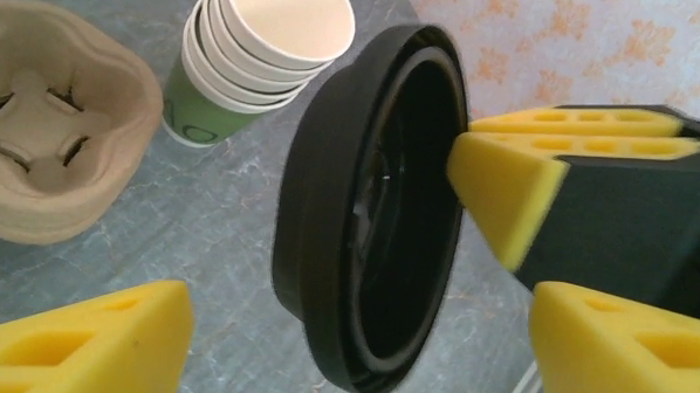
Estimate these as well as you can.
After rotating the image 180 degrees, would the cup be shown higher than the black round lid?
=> no
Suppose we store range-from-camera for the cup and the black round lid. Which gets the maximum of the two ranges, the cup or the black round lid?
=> the cup
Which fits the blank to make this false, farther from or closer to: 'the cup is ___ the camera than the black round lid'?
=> closer to
